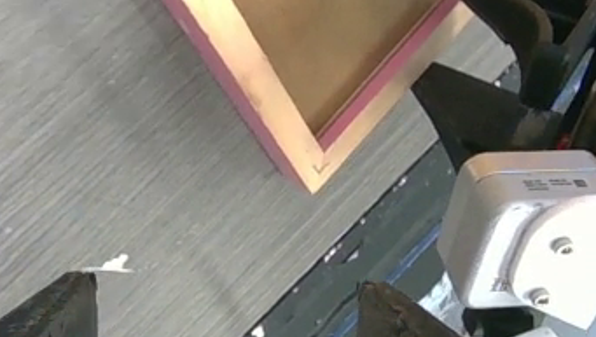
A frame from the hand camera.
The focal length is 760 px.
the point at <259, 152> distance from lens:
33.3 cm
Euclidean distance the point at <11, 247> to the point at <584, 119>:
19.9 cm
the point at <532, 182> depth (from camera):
21.3 cm
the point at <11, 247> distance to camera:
26.4 cm
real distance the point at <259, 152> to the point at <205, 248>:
4.9 cm
